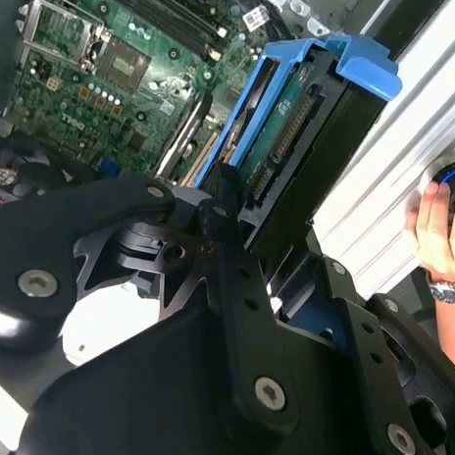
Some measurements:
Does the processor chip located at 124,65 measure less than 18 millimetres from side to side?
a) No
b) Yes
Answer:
a) No
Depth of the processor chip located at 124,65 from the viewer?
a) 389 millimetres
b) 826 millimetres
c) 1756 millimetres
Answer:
a) 389 millimetres
